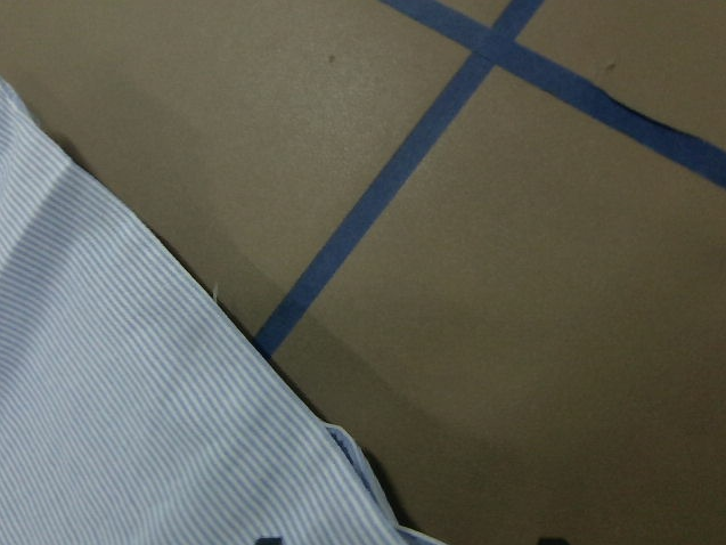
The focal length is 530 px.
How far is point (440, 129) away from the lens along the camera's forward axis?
185 mm

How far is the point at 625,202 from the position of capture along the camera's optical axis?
0.16 meters

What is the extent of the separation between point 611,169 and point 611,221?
0.02m

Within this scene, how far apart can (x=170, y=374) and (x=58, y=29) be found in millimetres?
195

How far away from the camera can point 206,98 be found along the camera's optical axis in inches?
8.82

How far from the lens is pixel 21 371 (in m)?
0.22

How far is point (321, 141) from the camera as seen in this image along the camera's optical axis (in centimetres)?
20.1

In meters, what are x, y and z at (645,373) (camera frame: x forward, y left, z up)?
(0.150, -0.081, -0.029)

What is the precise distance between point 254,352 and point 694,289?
0.462 feet

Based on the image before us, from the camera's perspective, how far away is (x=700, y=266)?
0.15 metres

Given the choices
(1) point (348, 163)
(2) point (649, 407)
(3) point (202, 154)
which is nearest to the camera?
(2) point (649, 407)

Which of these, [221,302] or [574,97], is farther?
[221,302]

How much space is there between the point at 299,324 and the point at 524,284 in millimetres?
79

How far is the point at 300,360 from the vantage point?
0.19m

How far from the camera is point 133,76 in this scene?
0.791ft

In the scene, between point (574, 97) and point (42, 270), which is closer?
point (574, 97)

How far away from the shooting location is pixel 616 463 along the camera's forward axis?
0.488 feet

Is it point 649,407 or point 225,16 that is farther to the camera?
point 225,16

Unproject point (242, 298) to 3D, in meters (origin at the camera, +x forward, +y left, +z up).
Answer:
(0.199, 0.046, -0.010)

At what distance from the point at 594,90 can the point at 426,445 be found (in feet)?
0.41

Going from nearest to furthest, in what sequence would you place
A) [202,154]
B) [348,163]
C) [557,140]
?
[557,140]
[348,163]
[202,154]

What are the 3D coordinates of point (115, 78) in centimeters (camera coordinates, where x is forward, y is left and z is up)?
(24.5, 11.5, 9.0)

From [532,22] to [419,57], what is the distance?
40 mm
